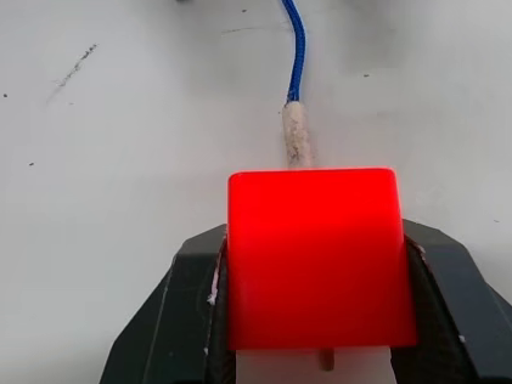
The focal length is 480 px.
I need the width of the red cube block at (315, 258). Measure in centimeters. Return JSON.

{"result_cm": 2.9}

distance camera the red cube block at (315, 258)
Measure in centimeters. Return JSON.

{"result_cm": 7.7}

